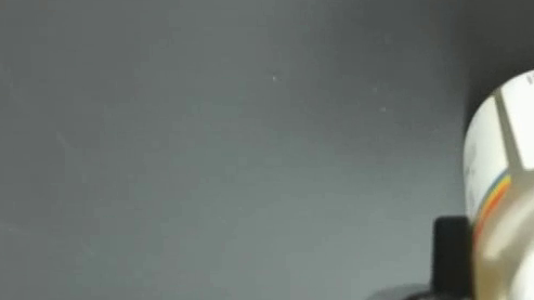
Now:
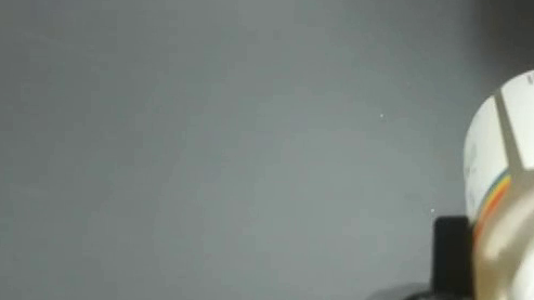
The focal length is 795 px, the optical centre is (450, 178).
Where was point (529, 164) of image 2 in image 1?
moved
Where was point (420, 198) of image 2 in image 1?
out of view
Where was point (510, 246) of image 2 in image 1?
moved
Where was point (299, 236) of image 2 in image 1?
out of view
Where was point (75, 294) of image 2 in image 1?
out of view
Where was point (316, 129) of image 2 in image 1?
out of view
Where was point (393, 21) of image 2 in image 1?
out of view
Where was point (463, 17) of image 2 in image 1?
out of view
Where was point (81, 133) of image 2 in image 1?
out of view
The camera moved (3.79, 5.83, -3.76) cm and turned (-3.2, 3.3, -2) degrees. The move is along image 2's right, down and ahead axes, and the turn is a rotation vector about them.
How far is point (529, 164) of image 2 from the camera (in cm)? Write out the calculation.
Match in image 1: it moved, so can't triangulate
Estimated depth ≈ 15.3 cm
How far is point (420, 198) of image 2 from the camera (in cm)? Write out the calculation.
Match in image 1: out of view, so can't triangulate
Estimated depth ≈ 30.5 cm
